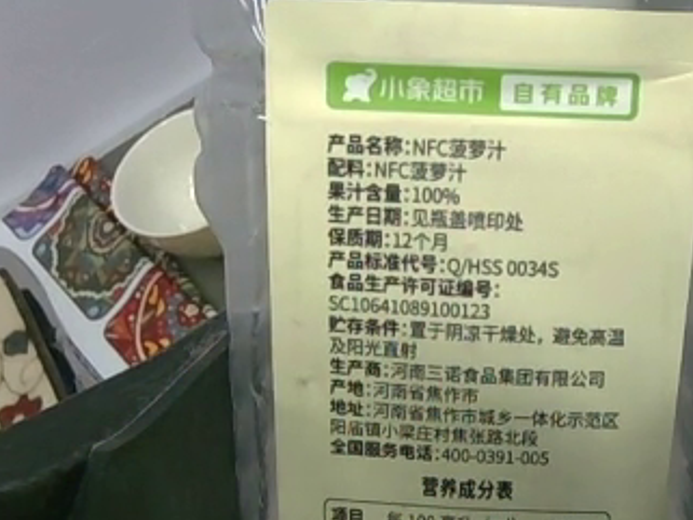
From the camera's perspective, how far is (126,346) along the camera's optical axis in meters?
0.599

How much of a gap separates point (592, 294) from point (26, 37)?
661 mm

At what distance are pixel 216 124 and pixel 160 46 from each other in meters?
0.664

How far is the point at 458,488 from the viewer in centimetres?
10.6

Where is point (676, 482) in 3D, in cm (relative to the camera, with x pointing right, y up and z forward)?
(4.2, -2.8, 10.4)

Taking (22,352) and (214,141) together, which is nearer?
(214,141)

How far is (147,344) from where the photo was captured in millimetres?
591

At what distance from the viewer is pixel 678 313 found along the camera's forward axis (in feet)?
0.314

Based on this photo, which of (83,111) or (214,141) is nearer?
(214,141)

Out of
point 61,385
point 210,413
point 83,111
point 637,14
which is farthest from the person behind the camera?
point 83,111

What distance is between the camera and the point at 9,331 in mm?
623

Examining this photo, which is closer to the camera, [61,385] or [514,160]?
[514,160]

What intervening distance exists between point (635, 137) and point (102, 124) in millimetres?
705

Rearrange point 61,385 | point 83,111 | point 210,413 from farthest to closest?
point 83,111
point 61,385
point 210,413

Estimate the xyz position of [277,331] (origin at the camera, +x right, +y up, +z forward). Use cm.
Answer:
(-0.8, -0.8, 10.4)

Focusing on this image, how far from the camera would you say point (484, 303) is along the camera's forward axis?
0.322ft

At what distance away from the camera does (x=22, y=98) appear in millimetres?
701

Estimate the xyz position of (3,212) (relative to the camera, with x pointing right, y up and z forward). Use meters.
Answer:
(-0.275, 0.040, 0.729)

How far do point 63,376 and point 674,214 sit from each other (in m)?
0.557

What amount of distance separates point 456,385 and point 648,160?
1.38 inches

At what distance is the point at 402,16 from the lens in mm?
91

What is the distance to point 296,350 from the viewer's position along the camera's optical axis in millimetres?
104
